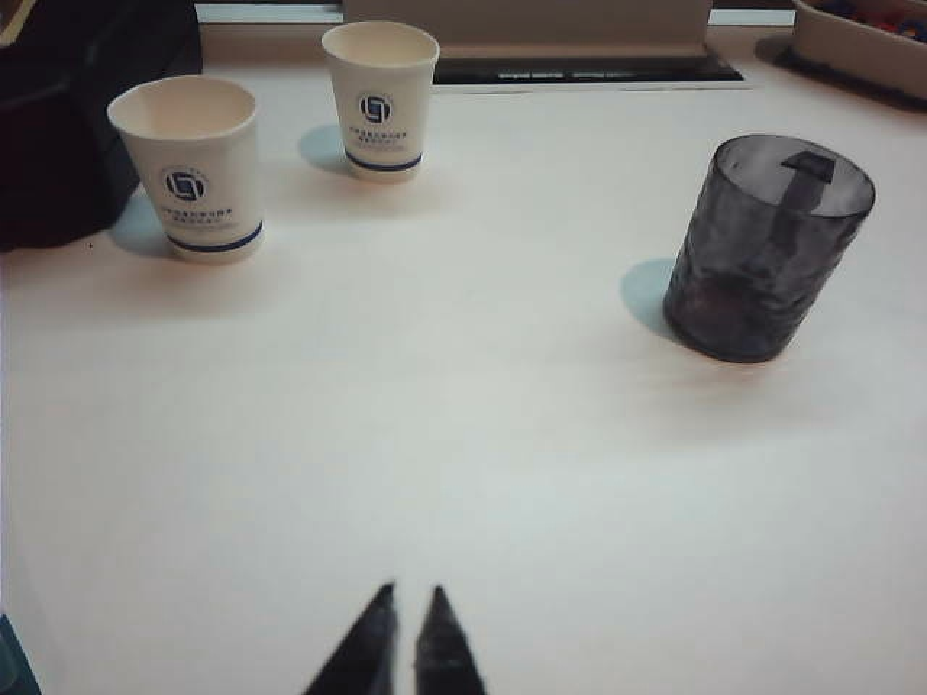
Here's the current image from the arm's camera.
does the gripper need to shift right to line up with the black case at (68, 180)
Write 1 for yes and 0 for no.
0
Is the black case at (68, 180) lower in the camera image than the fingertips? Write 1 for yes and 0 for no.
0
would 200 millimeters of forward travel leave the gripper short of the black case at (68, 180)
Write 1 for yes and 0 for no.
1
